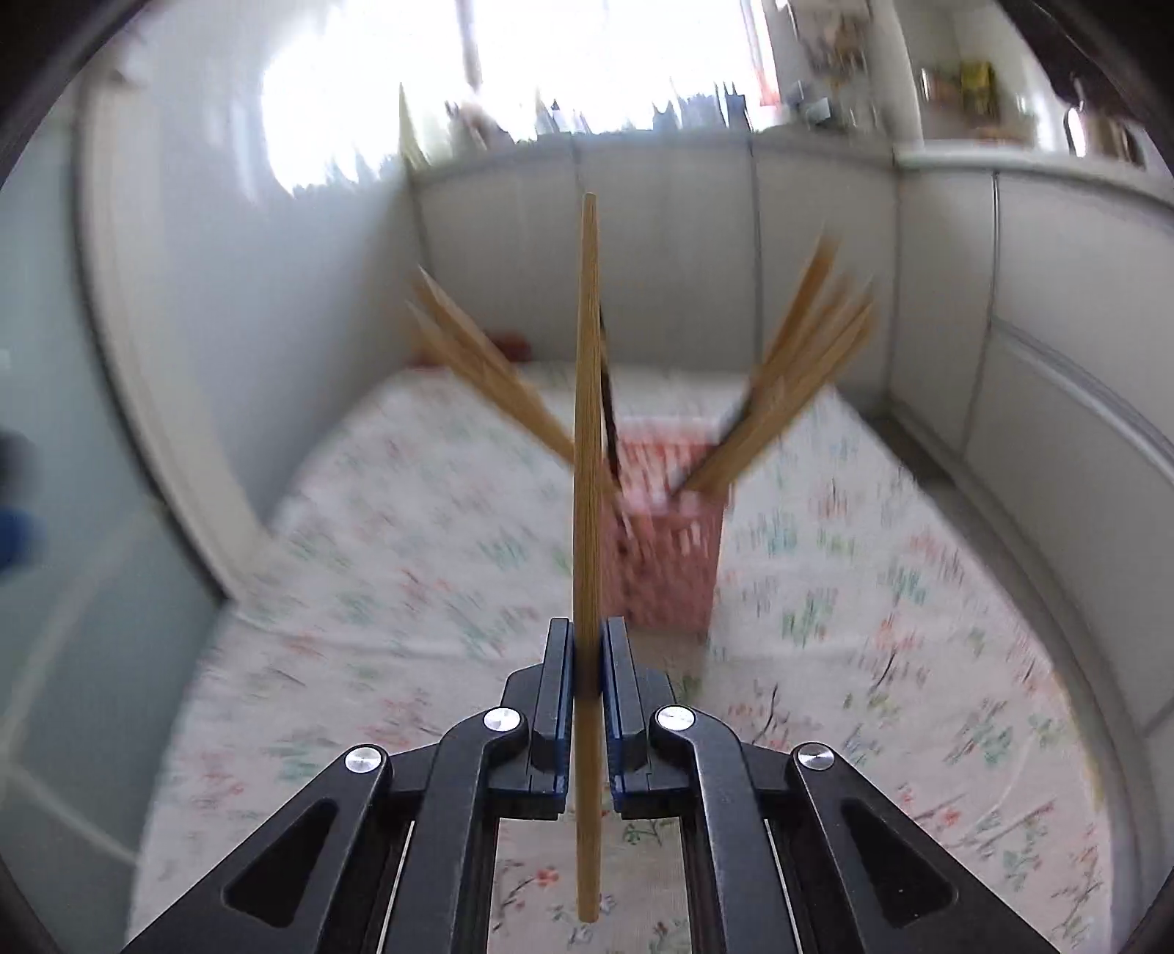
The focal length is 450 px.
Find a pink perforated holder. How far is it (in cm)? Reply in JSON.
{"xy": [662, 544], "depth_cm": 21.8}
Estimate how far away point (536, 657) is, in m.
0.259
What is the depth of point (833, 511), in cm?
32.9
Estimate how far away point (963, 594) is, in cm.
23.5
